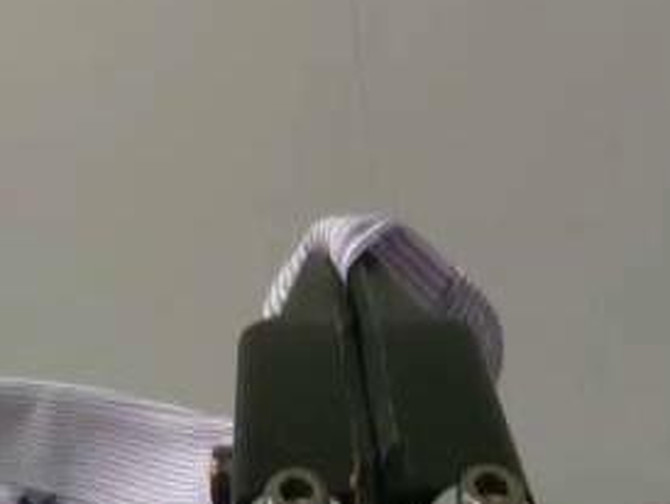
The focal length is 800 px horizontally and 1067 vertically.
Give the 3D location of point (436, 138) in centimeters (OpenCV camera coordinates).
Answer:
(9.0, -7.6, 73.6)

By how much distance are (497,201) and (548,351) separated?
110 mm

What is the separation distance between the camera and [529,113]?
696mm

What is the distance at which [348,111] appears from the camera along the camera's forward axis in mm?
767

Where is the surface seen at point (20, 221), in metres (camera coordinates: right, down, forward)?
(-0.406, -0.030, 0.996)

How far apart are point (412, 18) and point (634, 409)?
32.0 cm

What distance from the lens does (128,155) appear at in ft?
2.947

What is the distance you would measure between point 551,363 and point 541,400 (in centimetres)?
2.9

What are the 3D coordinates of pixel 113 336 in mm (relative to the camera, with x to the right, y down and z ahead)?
(-276, 79, 965)

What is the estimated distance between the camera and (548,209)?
703 mm

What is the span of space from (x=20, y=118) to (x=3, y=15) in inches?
3.67

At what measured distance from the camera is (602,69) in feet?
2.176

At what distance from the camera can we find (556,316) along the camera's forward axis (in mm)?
718

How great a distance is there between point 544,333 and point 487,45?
19.7cm

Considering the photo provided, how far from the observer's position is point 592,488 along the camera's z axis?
72.9 centimetres

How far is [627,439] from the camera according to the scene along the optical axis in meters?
0.710

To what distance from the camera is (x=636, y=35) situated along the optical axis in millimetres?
647
